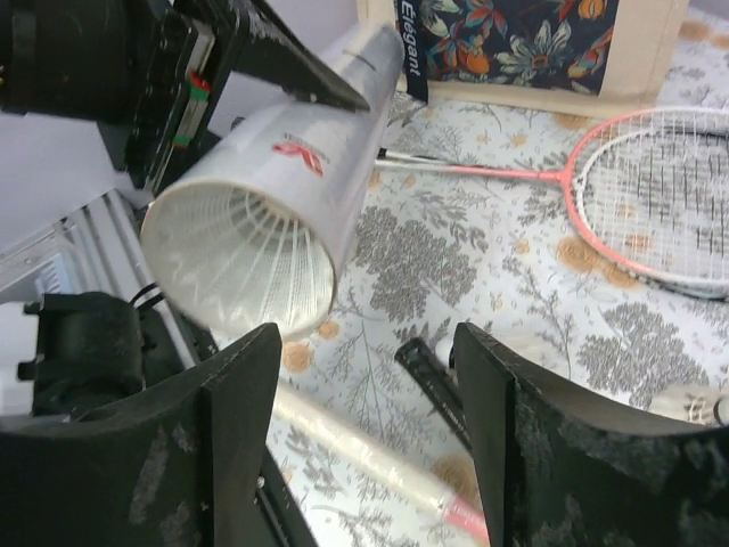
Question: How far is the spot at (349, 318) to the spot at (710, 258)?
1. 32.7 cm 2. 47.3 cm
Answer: 1.

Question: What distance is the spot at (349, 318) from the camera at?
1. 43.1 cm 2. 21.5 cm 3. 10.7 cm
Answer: 1.

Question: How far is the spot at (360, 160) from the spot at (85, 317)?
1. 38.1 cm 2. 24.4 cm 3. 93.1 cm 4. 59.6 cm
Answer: 2.

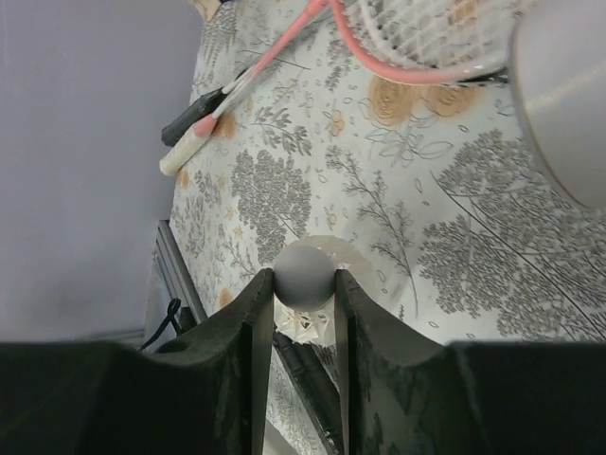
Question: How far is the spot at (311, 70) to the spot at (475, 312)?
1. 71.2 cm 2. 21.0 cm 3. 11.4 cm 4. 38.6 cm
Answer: 2.

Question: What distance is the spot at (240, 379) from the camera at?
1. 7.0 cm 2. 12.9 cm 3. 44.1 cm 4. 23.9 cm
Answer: 1.

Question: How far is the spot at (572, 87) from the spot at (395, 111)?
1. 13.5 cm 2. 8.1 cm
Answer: 1.

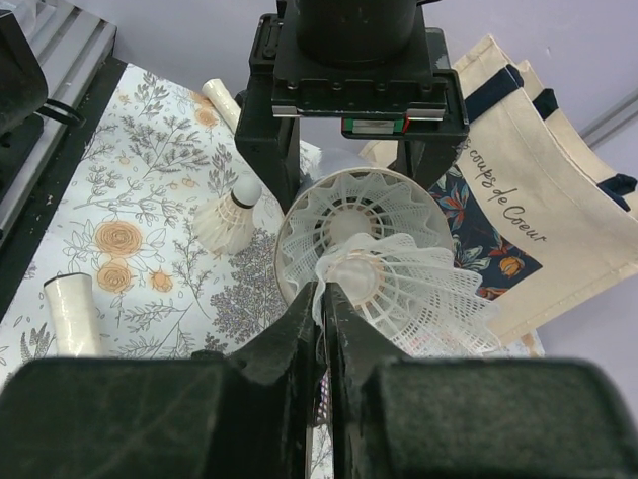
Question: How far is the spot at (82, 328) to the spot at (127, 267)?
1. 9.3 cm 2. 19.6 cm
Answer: 1.

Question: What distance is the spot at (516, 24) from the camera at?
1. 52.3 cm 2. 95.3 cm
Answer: 1.

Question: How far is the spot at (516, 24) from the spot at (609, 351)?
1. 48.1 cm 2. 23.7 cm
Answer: 1.

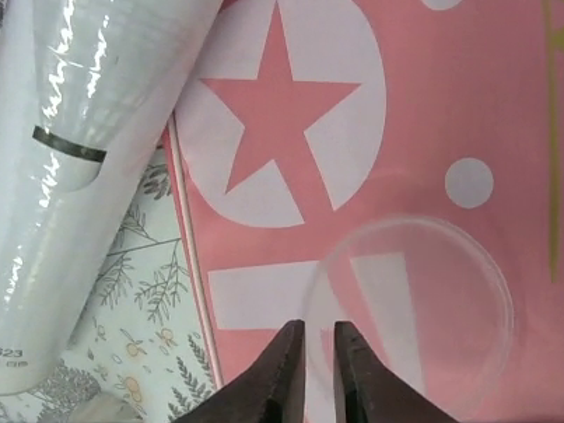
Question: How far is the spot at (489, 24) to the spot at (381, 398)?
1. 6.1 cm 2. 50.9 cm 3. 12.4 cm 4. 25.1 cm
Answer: 3.

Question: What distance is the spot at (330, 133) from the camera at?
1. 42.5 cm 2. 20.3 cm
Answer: 2.

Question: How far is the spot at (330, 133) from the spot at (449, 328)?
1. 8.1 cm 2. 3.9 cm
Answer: 1.

